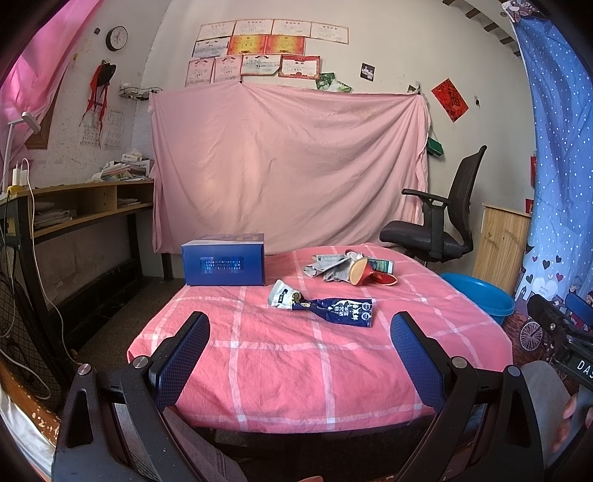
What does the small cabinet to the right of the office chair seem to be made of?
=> It seems to be made of light-coloured wood or a wood-look board.
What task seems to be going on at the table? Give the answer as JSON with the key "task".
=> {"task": "probably picking up or sorting the crumpled packaging on the table, using a pair of grippers"}
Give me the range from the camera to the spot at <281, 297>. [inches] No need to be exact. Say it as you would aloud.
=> thirteen inches
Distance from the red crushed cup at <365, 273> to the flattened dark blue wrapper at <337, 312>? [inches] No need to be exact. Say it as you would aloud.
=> four inches
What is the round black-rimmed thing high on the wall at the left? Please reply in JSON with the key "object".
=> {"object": "wall clock"}
